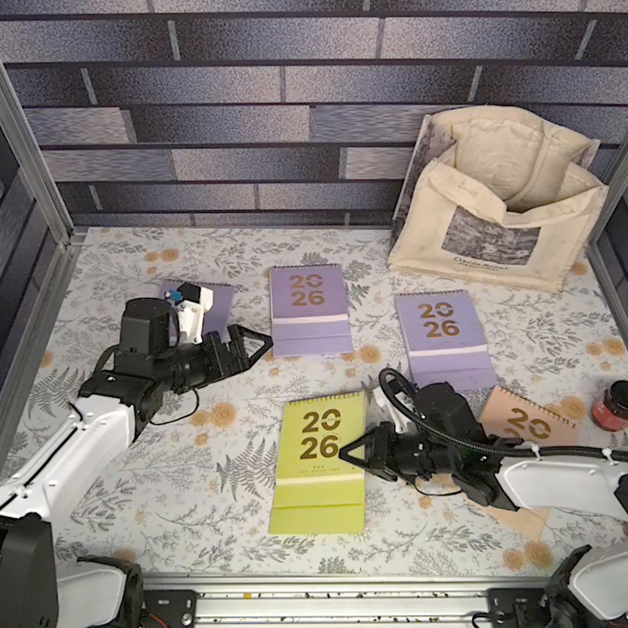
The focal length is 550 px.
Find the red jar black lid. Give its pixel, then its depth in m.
(617, 405), 0.879 m
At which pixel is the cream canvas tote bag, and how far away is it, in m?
(502, 193), 1.150 m
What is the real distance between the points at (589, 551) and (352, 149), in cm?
79.5
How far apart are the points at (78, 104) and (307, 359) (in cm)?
64.2
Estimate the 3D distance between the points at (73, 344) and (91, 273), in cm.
17.6
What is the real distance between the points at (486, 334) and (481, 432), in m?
0.373
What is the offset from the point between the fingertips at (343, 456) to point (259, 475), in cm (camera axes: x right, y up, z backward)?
-13.3, -4.1, -3.2
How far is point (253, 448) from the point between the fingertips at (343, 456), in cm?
15.8
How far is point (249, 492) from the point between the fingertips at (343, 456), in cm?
16.0
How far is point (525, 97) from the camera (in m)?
1.038
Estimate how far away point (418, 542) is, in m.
0.823
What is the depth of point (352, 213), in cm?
125.0
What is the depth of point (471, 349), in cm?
103.2
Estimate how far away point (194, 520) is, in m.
0.844
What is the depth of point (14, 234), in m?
1.082
